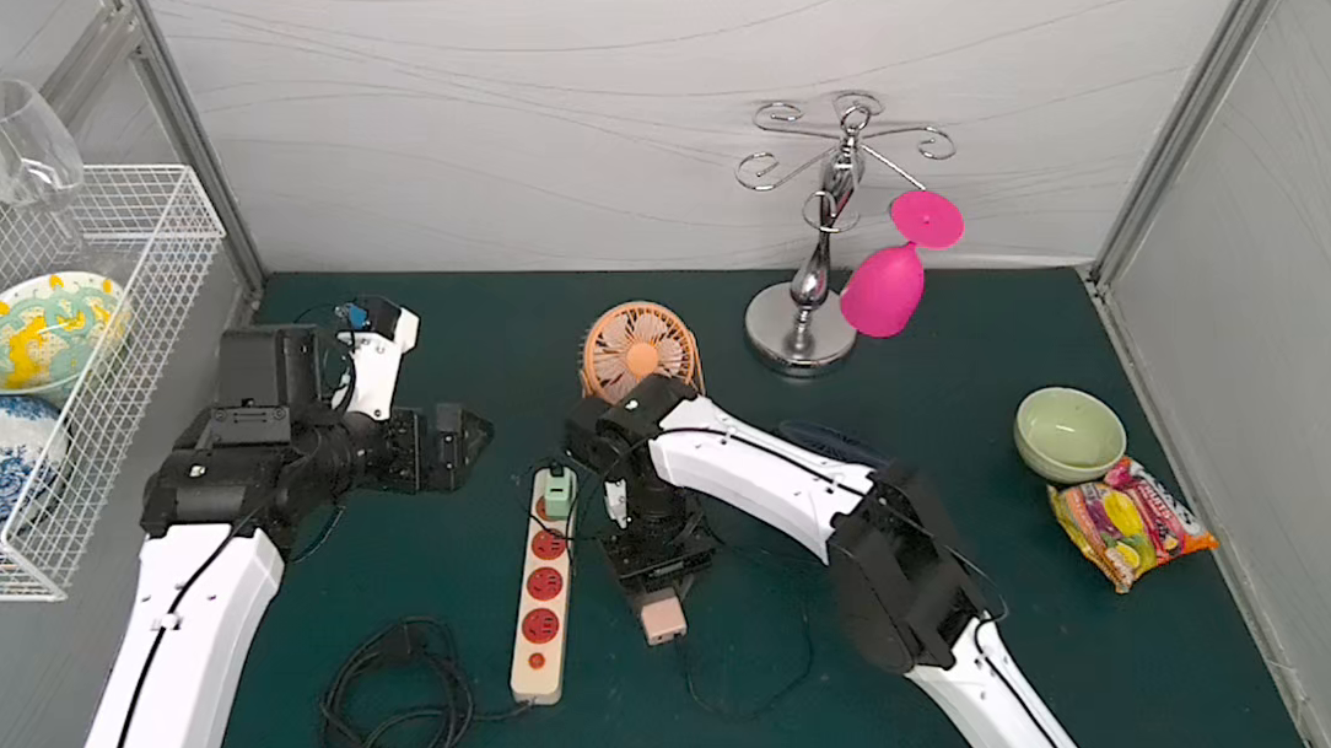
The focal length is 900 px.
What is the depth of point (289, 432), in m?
0.57
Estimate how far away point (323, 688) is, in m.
0.86
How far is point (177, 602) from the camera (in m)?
0.47
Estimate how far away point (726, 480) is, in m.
0.68
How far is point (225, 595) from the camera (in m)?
0.48
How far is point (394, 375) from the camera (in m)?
0.69
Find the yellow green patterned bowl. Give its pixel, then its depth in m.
(47, 335), 0.724 m
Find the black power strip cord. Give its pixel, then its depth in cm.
(427, 708), 84.0 cm
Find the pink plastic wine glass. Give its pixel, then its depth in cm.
(883, 291), 99.9 cm
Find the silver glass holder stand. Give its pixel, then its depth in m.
(799, 328), 1.162 m
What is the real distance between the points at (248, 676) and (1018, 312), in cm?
104.2
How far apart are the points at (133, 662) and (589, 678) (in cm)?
50.9
